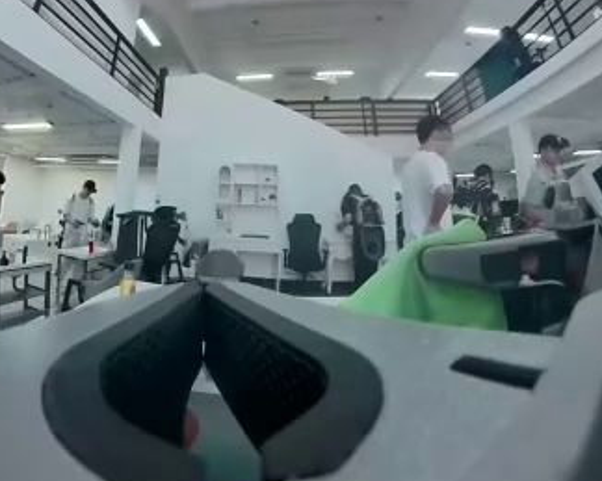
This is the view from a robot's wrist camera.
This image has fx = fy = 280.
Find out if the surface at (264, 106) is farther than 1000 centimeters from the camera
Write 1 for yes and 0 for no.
0

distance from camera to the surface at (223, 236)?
about 419.6 centimeters

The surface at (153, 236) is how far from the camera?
about 200.2 centimeters

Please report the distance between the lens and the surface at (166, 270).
about 228.8 centimeters

